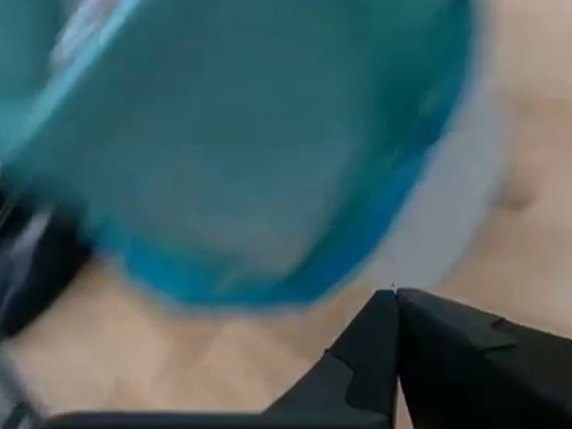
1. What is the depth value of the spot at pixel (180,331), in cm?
45.1 centimetres.
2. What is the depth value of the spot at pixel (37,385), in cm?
53.0 centimetres.
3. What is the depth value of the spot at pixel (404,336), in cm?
8.1 centimetres.
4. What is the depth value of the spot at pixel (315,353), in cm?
37.3 centimetres.
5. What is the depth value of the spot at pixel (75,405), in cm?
49.1 centimetres.
